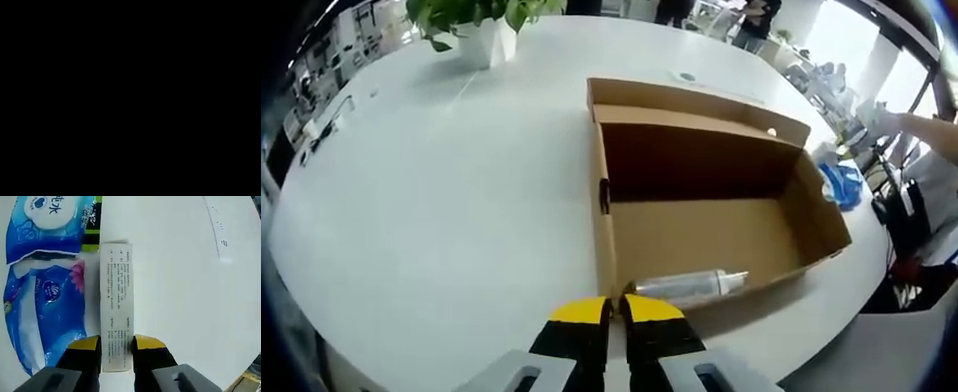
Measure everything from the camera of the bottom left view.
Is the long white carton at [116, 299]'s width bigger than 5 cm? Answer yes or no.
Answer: No
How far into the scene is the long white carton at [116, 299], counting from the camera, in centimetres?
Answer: 11
